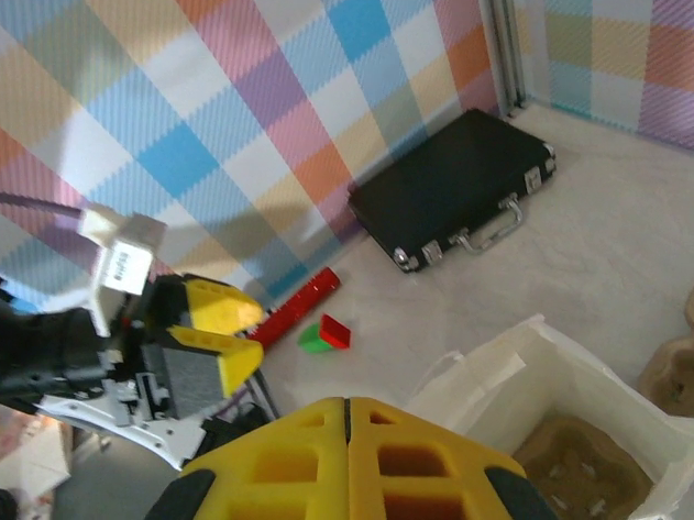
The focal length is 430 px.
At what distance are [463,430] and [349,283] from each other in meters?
0.43

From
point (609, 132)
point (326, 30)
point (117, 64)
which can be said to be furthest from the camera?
point (609, 132)

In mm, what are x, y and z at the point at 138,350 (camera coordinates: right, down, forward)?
(-140, 60, 287)

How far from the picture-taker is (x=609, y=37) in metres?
0.64

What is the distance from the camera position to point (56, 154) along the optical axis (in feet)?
1.79

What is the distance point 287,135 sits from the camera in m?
0.70

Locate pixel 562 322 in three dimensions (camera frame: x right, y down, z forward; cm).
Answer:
(27.9, 8.1, 56.1)

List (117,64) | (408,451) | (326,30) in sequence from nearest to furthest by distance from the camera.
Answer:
(408,451) < (117,64) < (326,30)

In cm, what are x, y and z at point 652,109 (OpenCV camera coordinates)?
(46.8, -23.1, 66.1)

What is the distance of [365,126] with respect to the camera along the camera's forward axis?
0.77m

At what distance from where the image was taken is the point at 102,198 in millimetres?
602

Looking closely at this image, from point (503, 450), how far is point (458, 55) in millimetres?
666

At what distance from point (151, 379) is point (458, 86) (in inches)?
30.06

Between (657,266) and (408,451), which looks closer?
(408,451)

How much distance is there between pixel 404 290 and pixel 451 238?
11.2 centimetres

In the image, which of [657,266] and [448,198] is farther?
[448,198]

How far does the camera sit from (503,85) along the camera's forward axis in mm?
866

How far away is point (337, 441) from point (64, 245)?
655 millimetres

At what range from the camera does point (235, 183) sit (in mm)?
695

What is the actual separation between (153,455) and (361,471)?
0.77m

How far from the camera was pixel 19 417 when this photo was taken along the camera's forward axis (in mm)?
859

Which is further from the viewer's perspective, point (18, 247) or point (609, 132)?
point (609, 132)

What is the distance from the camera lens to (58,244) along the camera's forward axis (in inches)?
23.14
